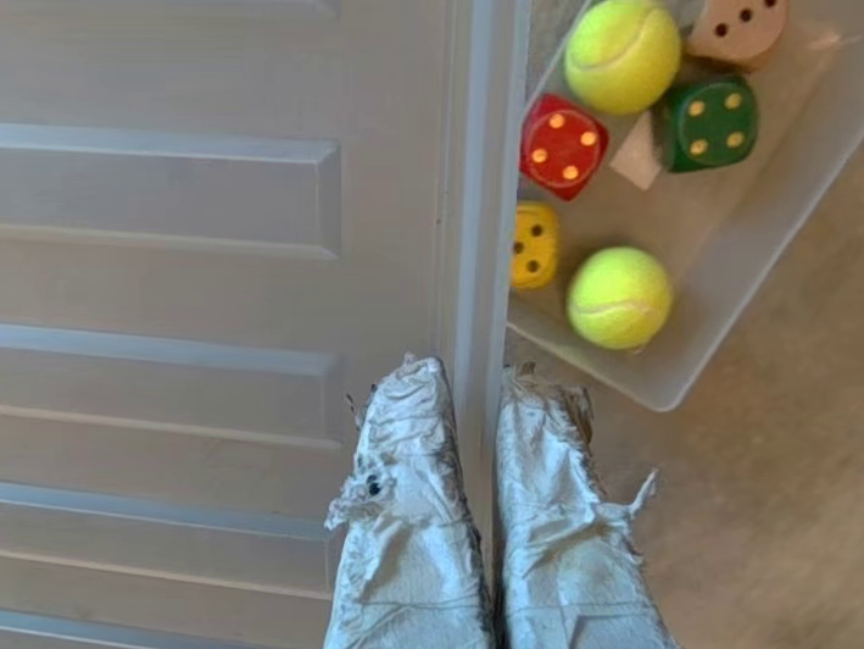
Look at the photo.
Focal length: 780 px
Operator: If you pan a magnifier upward starting at the photo's bottom edge, which of the yellow die at pixel [531, 266] or the green die at pixel [711, 107] does it pass over first?
Robot: The yellow die.
Operator: Of the two ends of the x-interval covering the red die at pixel [564, 142] and the green die at pixel [711, 107], which, right or left, is set by the red die at pixel [564, 142]?
Robot: Left.
Operator: Which would survive longer if the image were gradually cropped from the right: the red die at pixel [564, 142] or the green die at pixel [711, 107]?
Robot: The red die.
Operator: A scan reads the image's pixels row by row starting from the top. Which does it reach first, the green die at pixel [711, 107] or the yellow die at pixel [531, 266]?
Robot: The green die.
